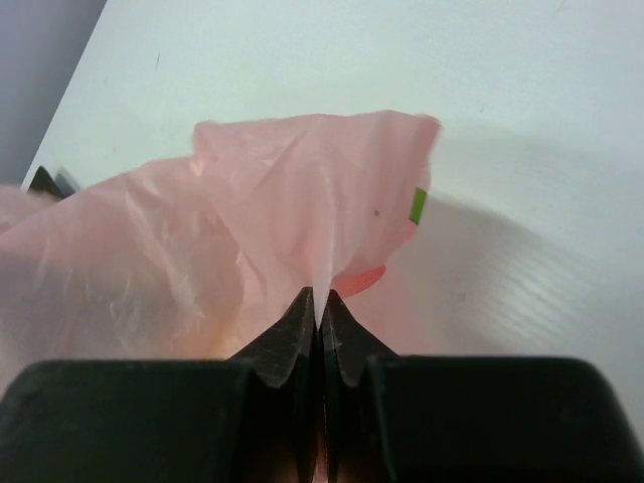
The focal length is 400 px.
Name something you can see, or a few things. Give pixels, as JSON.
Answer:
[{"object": "film", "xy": [303, 201]}]

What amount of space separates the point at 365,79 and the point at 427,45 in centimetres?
4.8

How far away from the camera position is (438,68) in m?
0.27

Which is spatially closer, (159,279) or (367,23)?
(159,279)

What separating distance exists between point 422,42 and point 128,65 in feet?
1.23

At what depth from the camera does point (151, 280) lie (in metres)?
0.26

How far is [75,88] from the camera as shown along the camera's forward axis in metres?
0.55

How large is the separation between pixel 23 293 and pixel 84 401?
0.29 m

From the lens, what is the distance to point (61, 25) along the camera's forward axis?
0.57 meters

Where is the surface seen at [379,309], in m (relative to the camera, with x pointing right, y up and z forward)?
(0.040, -0.045, 0.255)

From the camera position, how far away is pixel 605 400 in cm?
3.1

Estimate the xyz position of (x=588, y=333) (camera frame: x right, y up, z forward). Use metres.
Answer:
(0.134, -0.047, 0.195)

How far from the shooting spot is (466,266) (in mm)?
232

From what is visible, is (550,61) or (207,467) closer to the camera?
(207,467)

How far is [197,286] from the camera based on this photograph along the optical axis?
0.26 metres

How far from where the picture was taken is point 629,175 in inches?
7.80

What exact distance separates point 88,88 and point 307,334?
0.58 metres
